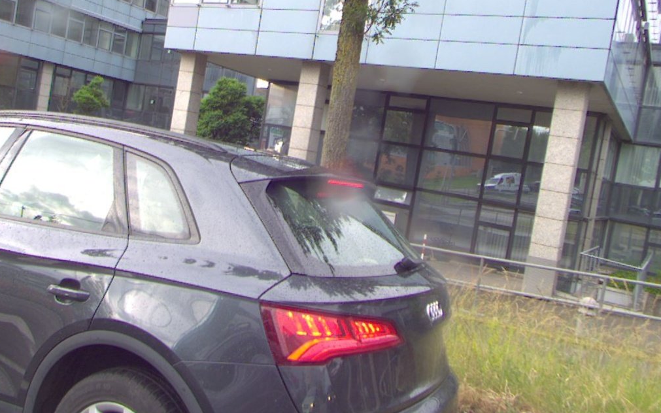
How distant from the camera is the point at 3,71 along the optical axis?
39.8m

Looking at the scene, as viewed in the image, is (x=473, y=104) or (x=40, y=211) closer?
(x=40, y=211)

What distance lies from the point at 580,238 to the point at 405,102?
8.15m

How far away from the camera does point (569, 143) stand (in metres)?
17.1

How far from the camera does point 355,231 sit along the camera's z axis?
3.31 meters

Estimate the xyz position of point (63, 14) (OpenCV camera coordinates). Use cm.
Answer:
(-1595, -1107, 3648)

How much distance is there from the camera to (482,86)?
65.4ft

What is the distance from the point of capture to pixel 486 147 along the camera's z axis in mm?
23730

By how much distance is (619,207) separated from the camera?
30245mm

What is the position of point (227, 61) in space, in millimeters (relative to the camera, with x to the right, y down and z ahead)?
(-3820, -5122, 23248)

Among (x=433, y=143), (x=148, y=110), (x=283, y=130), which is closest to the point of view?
(x=433, y=143)

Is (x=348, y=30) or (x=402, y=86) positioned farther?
(x=402, y=86)

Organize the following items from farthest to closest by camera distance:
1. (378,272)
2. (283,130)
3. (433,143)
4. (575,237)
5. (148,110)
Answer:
(148,110)
(283,130)
(433,143)
(575,237)
(378,272)

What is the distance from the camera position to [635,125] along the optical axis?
98.6 feet

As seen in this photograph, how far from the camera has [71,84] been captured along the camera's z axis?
35.2 metres

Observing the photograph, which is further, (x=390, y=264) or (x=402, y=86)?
(x=402, y=86)

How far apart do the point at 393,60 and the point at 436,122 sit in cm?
647

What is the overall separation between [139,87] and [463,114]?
27380mm

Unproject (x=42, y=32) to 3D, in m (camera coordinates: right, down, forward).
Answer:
(-16.72, -9.76, 35.41)

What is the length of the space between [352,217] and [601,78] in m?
14.7

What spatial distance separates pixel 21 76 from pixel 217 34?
25766 millimetres

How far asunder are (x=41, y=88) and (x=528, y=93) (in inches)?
1124

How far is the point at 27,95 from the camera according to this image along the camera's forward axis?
35.7 metres
